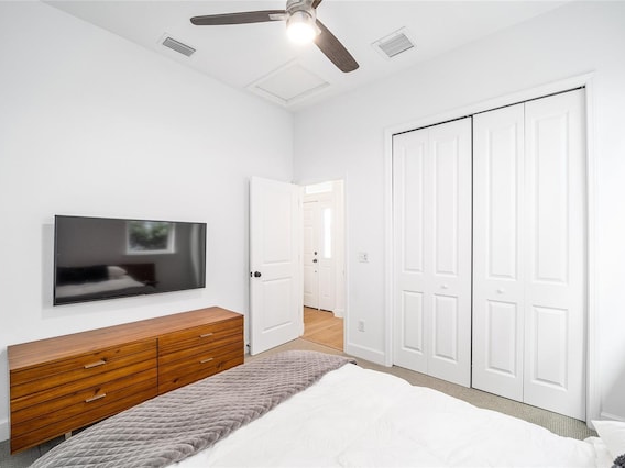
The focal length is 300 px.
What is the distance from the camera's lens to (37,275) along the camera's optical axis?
2245mm

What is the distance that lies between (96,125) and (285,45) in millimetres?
1712

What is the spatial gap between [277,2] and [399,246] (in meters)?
2.30

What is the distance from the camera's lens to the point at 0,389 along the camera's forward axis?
2.10 metres

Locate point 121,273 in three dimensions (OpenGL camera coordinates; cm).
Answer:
(-156, -32, -254)

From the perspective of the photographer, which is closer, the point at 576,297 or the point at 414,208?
the point at 576,297

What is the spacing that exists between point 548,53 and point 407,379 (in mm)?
2916

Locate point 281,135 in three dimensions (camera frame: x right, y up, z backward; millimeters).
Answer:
(-404, 1291, -3996)

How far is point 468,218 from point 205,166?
2622 millimetres

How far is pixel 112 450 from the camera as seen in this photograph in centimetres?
105

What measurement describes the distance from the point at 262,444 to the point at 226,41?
9.60 ft

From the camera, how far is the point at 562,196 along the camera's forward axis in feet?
7.19

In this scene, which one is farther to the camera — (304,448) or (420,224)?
(420,224)

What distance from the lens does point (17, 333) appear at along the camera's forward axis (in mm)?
2163

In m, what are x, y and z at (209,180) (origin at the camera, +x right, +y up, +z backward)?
(-1.08, 0.57, -3.25)

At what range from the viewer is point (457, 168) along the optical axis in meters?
2.70

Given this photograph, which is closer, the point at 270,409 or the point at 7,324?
the point at 270,409

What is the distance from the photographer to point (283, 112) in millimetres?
4017

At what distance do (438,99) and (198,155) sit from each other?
7.93 ft

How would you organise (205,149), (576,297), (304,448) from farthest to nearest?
1. (205,149)
2. (576,297)
3. (304,448)

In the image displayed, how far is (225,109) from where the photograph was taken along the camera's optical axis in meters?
3.39

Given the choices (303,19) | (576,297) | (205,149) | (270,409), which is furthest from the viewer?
(205,149)

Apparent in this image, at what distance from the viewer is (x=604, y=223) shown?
2.01m
